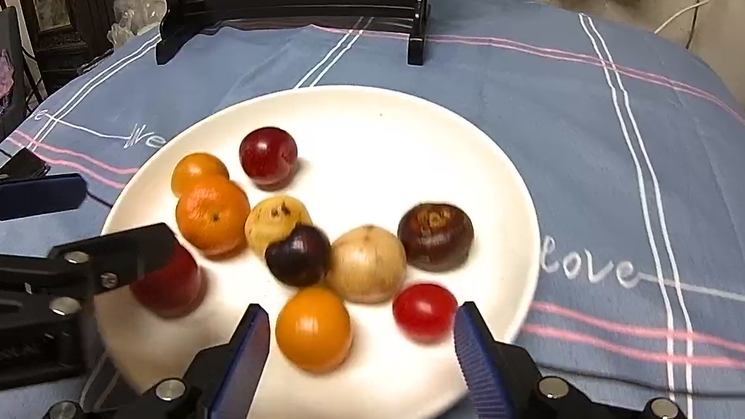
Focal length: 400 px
The photo shows the red tomato at (x=425, y=309), relative to the dark cherry-like fruit at (x=270, y=148), on the right.
Moving the red tomato at (x=425, y=309) over to the orange fruit at (x=313, y=324) requires a horizontal shift in the frame to the left.
toward the orange fruit at (x=313, y=324), the camera-relative depth direction for the plate at (x=375, y=151): closer
